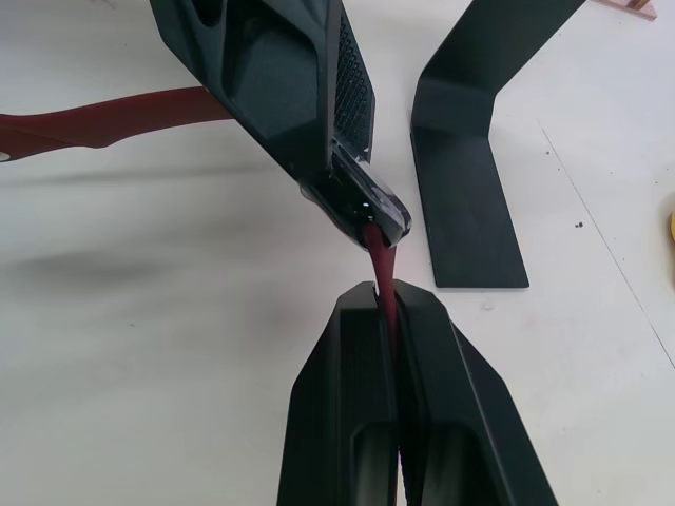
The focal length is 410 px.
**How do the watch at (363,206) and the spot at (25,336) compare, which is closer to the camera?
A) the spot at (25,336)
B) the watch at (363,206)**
B) the watch at (363,206)

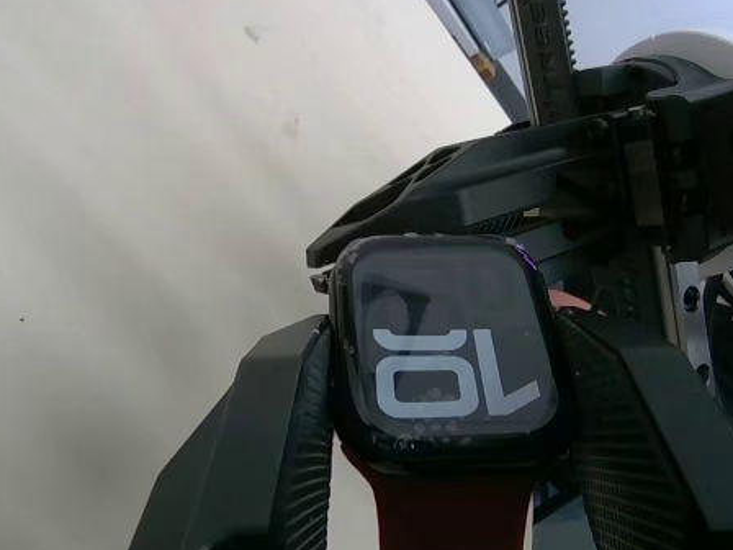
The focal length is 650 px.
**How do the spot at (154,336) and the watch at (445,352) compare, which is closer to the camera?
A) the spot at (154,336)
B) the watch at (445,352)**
B) the watch at (445,352)

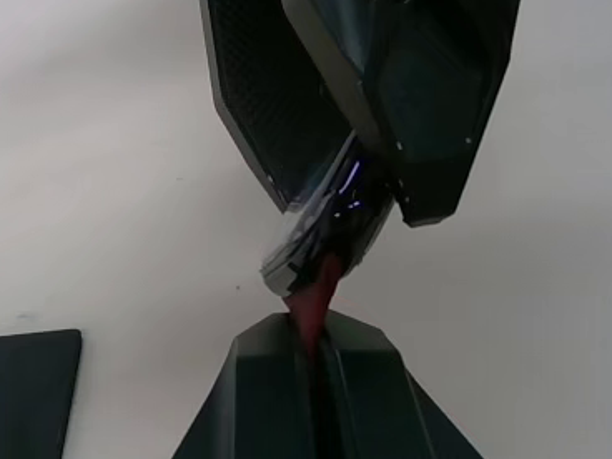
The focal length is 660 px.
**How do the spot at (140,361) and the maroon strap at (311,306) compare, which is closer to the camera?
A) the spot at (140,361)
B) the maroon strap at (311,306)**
B) the maroon strap at (311,306)

